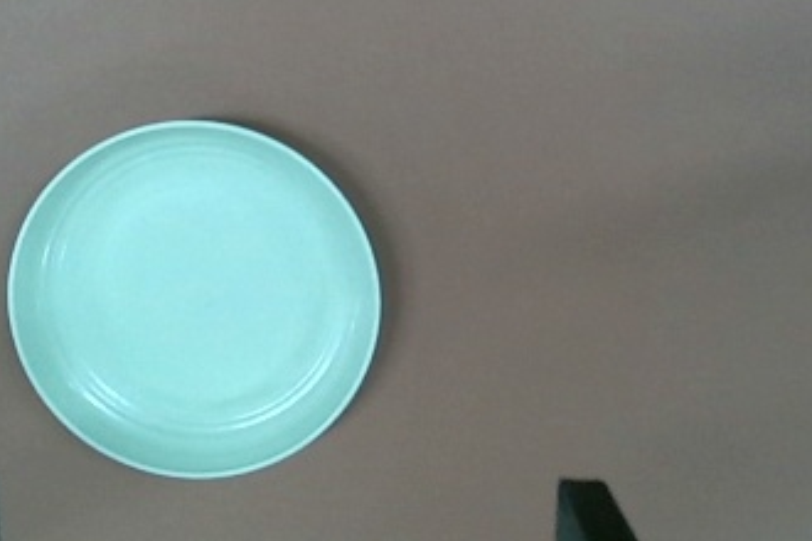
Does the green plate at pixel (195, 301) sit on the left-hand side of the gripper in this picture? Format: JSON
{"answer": true}
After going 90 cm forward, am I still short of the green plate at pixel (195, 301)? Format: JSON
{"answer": false}
